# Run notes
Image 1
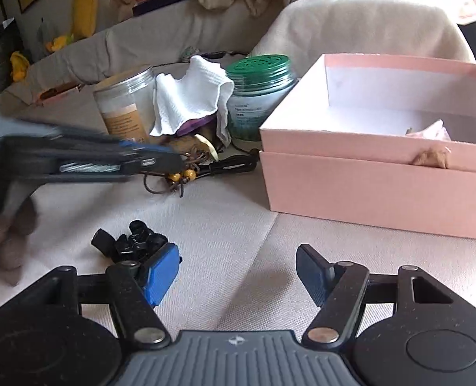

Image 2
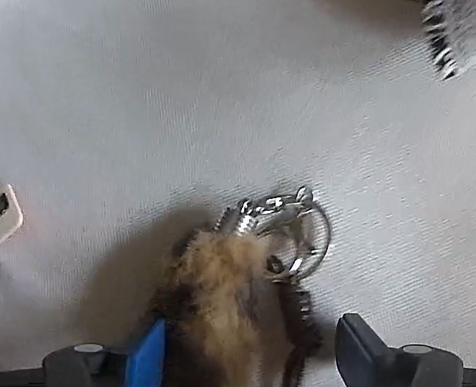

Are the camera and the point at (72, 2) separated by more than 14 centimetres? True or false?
true

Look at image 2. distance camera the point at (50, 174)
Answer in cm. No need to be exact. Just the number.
20

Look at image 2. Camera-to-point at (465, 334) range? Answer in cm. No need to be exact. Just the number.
16

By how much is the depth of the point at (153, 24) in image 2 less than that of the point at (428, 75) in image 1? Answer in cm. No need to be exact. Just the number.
5

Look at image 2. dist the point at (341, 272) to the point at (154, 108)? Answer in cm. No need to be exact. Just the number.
9

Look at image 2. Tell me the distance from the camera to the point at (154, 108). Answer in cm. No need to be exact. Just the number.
20

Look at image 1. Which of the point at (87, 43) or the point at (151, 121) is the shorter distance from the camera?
point at (151, 121)

